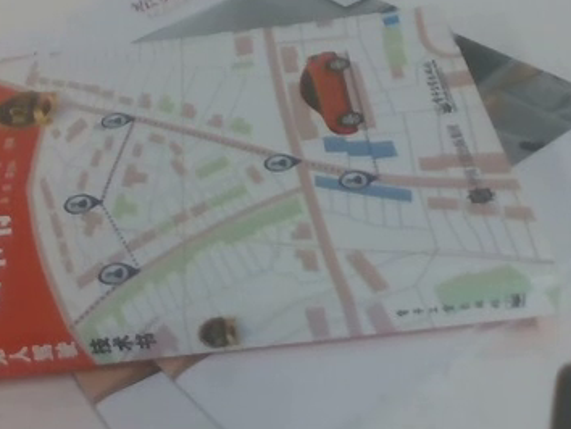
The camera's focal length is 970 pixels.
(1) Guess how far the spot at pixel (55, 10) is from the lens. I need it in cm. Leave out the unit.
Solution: 51.3
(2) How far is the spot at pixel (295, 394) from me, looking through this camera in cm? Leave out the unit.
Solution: 29.1
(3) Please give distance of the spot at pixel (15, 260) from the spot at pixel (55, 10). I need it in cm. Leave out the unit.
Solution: 23.2
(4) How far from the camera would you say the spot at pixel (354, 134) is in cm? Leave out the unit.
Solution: 36.4
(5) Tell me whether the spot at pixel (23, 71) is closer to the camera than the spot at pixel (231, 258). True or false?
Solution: false
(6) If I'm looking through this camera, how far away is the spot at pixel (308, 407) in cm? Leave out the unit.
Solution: 28.7
